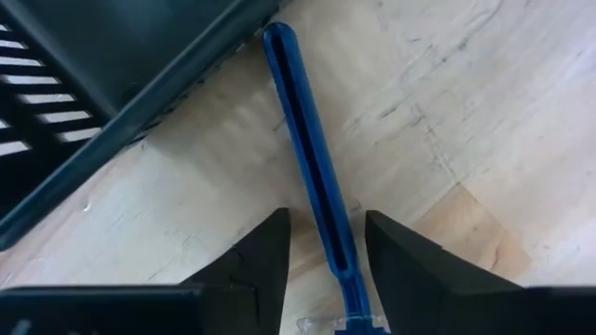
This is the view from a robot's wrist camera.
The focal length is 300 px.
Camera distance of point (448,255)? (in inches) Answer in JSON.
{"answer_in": 2.8}

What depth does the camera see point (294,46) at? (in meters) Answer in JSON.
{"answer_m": 0.089}

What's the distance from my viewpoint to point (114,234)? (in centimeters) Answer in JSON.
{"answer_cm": 10.9}

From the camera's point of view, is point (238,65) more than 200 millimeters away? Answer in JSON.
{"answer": false}

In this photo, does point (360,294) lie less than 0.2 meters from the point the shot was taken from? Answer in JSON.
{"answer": true}

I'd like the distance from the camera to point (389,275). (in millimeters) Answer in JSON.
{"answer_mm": 84}

